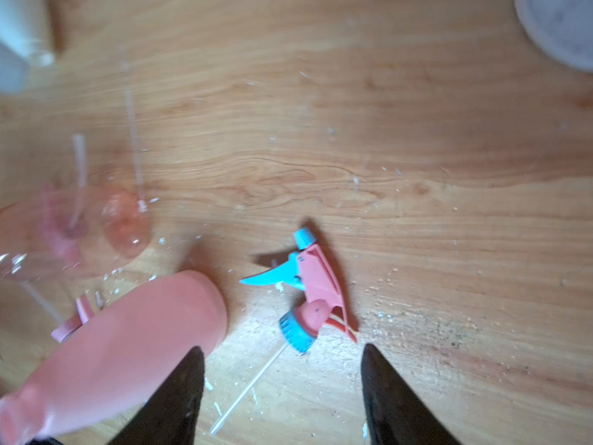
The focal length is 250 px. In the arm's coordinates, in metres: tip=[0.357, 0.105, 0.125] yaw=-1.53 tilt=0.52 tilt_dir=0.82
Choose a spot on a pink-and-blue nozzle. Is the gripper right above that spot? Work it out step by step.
Pink-and-blue nozzle: at (314, 284)
Going straight down, the gripper lands at: (339, 266)
Gap right in the picture ~ -0.017 m
Gap up in the picture ~ -0.011 m
Picture right, in the arm's axes = (cos(yaw), sin(yaw)) = (cos(-1.53), sin(-1.53)) = (0.041, -0.999)
Picture up, in the arm's axes = (-sin(yaw), cos(yaw)) = (0.999, 0.041)
Move = gap right * picture right + gap up * picture up = -0.017 * (0.041, -0.999) + (-0.011) * (0.999, 0.041) = (-0.012, 0.017) m
New position = tip + move = (0.357, 0.105) + (-0.012, 0.017) = (0.345, 0.122) m
Distance to move = sqrt((-0.012)**2 + 0.017**2) = 0.021 m
Lined up (within 0.02 m)? 0.021 >= 0.02, so no
